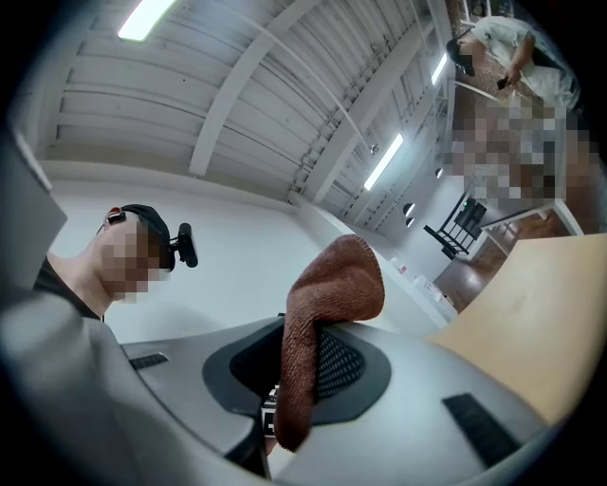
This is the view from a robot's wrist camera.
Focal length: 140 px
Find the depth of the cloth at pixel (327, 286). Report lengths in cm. 9 cm
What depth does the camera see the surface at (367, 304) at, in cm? 9 cm
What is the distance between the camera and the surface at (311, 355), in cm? 8 cm
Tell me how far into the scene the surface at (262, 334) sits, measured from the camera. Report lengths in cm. 7 cm
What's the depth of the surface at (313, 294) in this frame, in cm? 9 cm
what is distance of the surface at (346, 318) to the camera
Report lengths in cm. 8 cm
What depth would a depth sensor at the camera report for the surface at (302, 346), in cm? 8 cm
